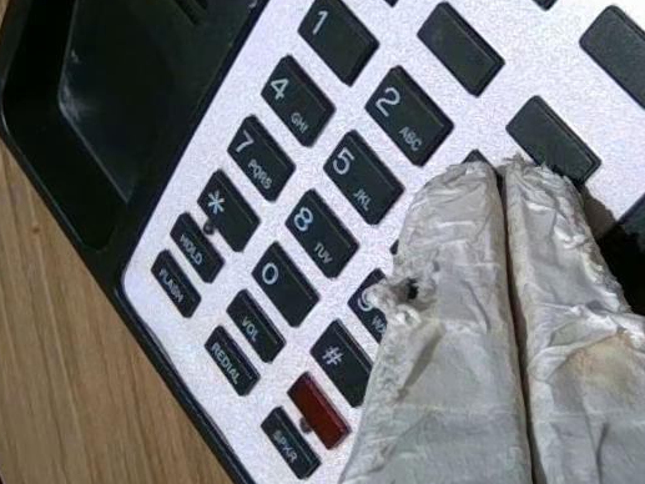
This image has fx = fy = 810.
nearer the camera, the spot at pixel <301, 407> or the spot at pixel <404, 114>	the spot at pixel <404, 114>
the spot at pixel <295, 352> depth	0.166 metres
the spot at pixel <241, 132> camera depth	0.162 metres
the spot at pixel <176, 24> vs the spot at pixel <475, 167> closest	the spot at pixel <475, 167>
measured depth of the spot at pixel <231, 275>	0.175 metres
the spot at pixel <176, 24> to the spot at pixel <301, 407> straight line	0.083 metres
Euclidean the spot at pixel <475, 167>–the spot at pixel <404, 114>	0.021 metres
